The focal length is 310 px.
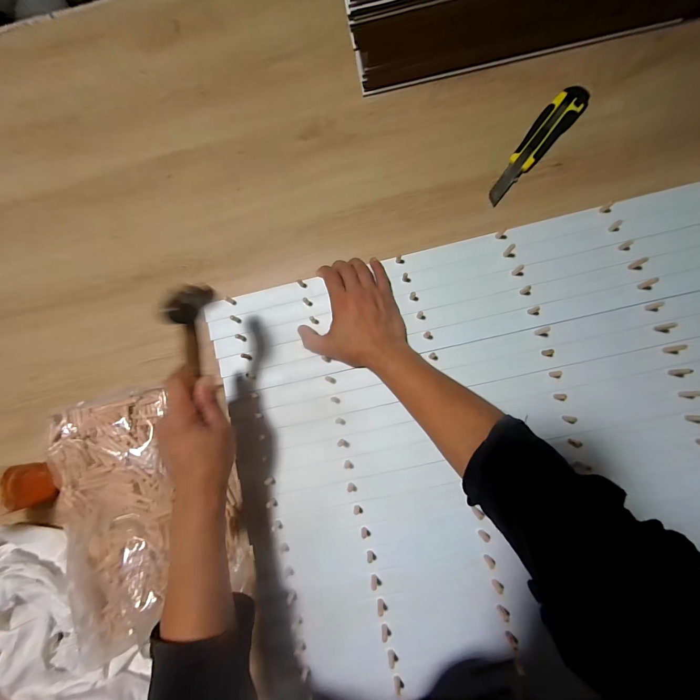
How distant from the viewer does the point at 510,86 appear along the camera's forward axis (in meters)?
0.46

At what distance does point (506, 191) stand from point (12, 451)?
2.618ft

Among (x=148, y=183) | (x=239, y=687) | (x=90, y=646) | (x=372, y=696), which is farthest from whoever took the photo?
(x=148, y=183)

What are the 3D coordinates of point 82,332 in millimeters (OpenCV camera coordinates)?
(-415, -26, 486)

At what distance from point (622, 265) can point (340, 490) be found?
429 millimetres

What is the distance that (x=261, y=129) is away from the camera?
49.5 centimetres

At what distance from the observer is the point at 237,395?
1.300 ft

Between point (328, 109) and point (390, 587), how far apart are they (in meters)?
0.66

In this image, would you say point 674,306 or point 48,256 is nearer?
point 674,306

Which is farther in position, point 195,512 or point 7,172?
point 7,172

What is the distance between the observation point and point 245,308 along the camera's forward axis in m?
0.41

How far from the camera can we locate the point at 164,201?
0.49m

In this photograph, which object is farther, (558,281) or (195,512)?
(558,281)

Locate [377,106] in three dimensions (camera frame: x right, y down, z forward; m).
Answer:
(0.042, -0.372, 0.480)

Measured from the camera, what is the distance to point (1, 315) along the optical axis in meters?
0.49

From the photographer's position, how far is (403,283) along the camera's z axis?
396mm

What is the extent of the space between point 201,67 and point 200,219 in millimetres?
272

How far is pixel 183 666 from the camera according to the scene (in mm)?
262

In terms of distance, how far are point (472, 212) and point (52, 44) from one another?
77.7 centimetres

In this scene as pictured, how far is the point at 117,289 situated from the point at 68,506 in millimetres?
318

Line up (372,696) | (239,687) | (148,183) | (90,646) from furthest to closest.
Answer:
1. (148,183)
2. (90,646)
3. (372,696)
4. (239,687)

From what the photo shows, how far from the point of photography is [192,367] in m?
0.30

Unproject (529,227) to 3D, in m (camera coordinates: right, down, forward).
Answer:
(0.224, -0.152, 0.390)
